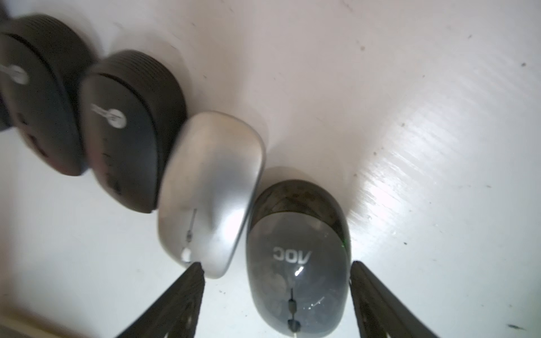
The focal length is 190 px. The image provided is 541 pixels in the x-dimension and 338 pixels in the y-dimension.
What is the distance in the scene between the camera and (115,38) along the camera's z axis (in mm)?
122

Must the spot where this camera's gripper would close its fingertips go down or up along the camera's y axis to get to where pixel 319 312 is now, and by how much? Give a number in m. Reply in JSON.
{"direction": "down", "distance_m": 0.022}

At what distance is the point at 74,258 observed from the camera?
0.597ft

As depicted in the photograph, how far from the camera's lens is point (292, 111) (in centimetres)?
10.9

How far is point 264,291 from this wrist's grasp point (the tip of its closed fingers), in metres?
0.018

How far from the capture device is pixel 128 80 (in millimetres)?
99

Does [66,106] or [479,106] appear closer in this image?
[479,106]

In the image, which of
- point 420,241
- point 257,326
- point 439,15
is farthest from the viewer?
point 257,326

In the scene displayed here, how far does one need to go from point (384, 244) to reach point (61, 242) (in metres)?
0.279

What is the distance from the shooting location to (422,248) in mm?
113

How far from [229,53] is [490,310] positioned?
0.210 meters

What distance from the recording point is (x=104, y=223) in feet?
0.533

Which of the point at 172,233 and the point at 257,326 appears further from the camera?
the point at 257,326

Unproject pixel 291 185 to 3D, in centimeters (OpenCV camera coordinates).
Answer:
(1.0, 1.0, 10.7)

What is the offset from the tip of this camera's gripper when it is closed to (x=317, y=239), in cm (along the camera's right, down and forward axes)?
(2.2, -1.6, 0.1)

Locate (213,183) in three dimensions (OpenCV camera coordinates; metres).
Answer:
(-0.034, 0.009, 0.107)

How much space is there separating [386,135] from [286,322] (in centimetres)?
11.1

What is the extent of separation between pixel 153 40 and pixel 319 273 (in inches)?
6.25

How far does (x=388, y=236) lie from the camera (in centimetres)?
11.5

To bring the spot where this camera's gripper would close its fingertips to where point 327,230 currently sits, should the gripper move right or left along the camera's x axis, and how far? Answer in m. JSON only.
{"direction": "right", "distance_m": 0.028}

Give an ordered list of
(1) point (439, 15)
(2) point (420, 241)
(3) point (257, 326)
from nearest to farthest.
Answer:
1. (1) point (439, 15)
2. (2) point (420, 241)
3. (3) point (257, 326)

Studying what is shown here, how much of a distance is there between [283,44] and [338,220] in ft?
0.306

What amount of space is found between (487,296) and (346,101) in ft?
0.446

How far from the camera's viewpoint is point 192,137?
10.8 centimetres

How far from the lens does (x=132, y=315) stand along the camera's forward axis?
18.4cm

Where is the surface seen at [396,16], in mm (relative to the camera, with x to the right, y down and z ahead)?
(58, -66, 89)
